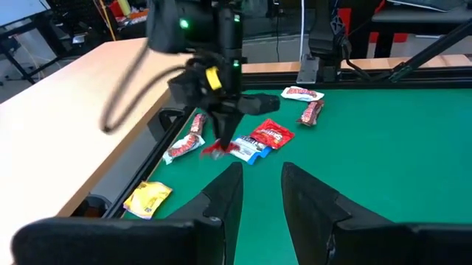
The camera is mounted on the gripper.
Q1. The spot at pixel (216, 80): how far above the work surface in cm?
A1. It's 21.0 centimeters up.

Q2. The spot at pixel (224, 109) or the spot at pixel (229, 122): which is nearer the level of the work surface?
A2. The spot at pixel (229, 122) is lower.

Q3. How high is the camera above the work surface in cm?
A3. It's 35.0 centimeters up.

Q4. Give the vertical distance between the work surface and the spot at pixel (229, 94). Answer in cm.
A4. Its height is 18.3 centimeters.

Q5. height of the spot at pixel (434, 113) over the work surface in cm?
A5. Its height is 0.0 centimeters.

